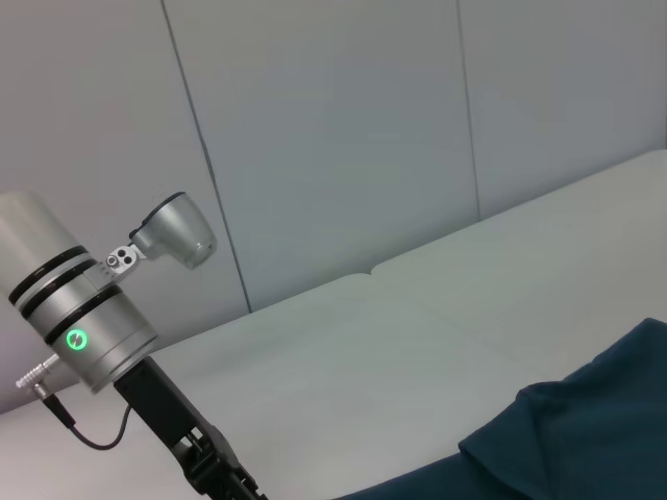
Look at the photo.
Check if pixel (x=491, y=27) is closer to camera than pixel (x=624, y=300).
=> Nope
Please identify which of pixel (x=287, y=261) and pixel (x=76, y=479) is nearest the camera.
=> pixel (x=76, y=479)
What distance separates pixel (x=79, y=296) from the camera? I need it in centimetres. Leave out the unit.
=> 40
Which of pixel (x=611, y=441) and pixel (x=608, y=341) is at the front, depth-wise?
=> pixel (x=611, y=441)
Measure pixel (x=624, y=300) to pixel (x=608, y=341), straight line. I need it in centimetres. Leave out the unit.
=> 8
